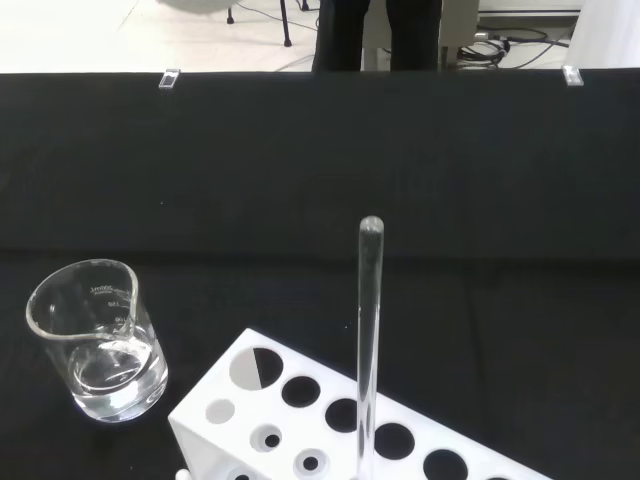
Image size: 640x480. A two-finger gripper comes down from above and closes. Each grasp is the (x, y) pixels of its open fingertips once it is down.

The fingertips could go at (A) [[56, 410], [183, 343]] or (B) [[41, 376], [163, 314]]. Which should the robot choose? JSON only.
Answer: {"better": "B", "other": "slips"}

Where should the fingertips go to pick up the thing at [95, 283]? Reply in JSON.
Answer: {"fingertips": [[25, 356], [161, 296]]}

